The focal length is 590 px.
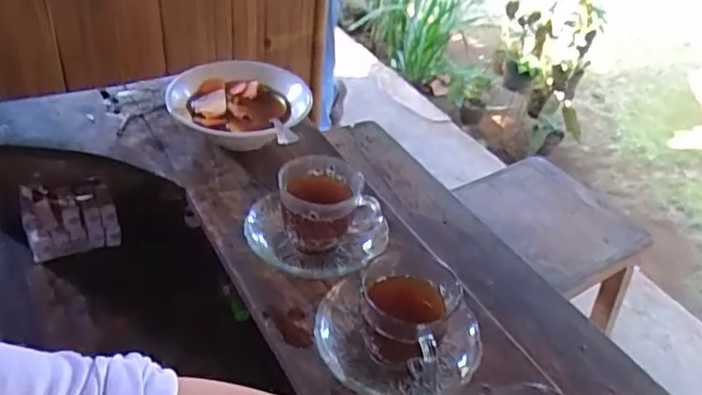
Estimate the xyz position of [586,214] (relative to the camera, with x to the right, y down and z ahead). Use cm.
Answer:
(47.8, 3.5, 119.1)

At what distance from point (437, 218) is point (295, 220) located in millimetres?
415

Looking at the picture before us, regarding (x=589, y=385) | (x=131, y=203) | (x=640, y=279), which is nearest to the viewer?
(x=589, y=385)

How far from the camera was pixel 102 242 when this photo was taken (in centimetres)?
74.4

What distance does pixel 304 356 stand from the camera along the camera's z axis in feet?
1.618

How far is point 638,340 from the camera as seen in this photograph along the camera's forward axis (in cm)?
190.3

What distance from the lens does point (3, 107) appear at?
0.740 meters

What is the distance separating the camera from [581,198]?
4.007 feet

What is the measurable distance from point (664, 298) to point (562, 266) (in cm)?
126.6

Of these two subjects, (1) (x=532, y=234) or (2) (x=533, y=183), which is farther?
(2) (x=533, y=183)

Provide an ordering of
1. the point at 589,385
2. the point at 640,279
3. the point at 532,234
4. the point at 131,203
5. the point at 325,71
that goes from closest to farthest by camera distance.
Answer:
the point at 589,385 < the point at 131,203 < the point at 532,234 < the point at 325,71 < the point at 640,279

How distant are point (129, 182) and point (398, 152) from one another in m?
0.461

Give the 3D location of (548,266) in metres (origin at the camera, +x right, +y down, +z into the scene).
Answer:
(0.345, 0.120, 1.022)

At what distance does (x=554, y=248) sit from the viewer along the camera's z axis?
3.586 feet

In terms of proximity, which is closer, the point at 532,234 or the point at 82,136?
the point at 82,136

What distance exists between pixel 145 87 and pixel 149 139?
0.310 feet

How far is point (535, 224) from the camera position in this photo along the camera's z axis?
1119 millimetres

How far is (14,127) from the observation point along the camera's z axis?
2.319 feet

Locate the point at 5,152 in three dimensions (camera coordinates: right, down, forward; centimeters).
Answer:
(-40.5, -5.3, 68.6)

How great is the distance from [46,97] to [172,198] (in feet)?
0.670

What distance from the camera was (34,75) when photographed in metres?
1.377

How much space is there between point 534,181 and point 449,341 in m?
0.777

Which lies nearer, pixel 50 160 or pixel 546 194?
pixel 50 160
